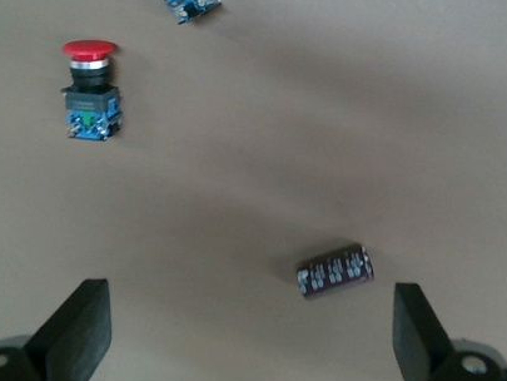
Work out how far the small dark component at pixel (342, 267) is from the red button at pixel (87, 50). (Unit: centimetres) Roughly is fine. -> 27 centimetres
